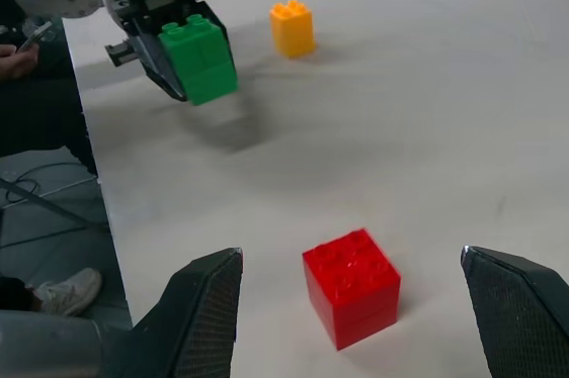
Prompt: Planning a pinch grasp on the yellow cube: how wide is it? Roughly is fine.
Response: 4 centimeters

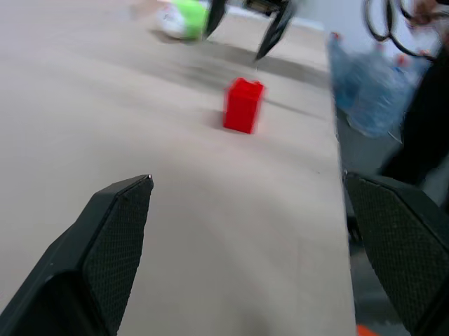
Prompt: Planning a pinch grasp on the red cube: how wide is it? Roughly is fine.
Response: 3 centimeters

